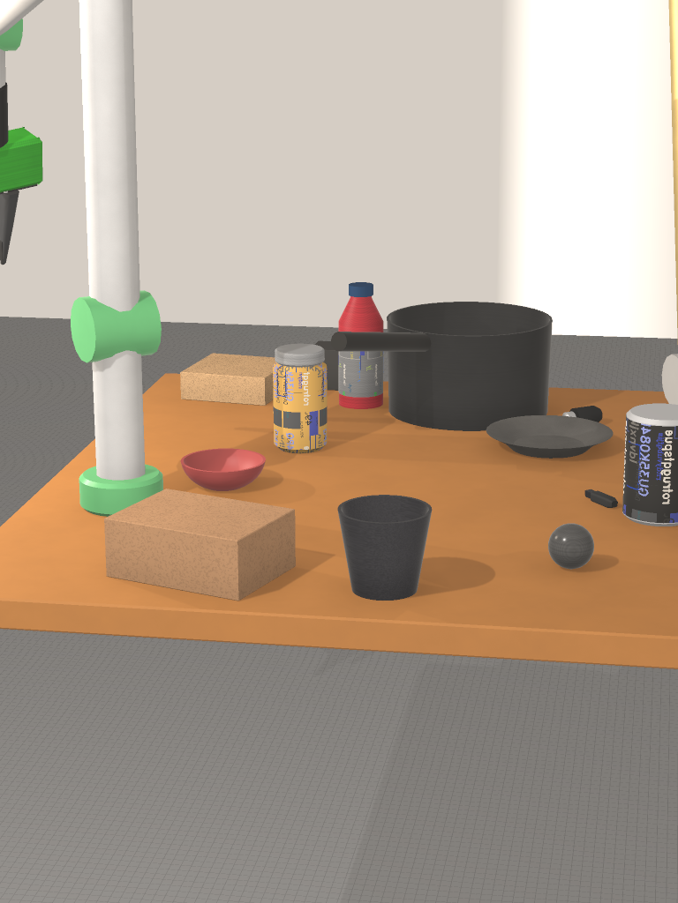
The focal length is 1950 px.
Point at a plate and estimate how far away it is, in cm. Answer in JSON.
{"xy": [549, 435], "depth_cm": 225.7}
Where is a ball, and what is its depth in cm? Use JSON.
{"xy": [571, 546], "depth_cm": 179.8}
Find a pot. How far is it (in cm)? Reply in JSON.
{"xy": [461, 364], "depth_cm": 226.7}
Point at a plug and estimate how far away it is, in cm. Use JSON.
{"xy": [601, 498], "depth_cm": 200.5}
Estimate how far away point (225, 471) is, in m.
2.034
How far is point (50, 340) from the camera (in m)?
6.598
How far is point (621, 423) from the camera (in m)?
2.320
